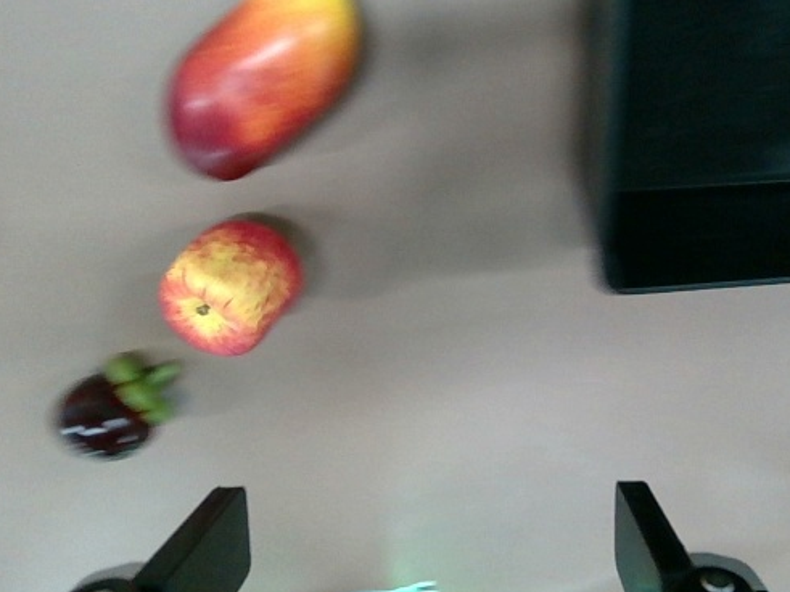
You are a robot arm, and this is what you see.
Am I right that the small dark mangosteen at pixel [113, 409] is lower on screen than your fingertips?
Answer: Nope
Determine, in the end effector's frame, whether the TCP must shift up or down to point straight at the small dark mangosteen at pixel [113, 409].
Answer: Down
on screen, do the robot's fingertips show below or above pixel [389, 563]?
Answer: Above
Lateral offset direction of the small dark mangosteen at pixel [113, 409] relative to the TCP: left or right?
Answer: Left
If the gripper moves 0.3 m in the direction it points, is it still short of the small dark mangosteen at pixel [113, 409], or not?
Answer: Nope
